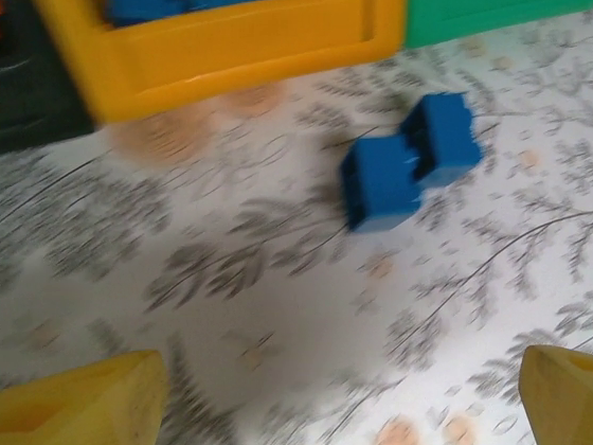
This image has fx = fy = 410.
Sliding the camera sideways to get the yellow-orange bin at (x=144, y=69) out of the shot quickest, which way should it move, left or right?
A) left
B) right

B)

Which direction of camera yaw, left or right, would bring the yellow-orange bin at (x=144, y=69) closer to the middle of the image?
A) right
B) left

B)

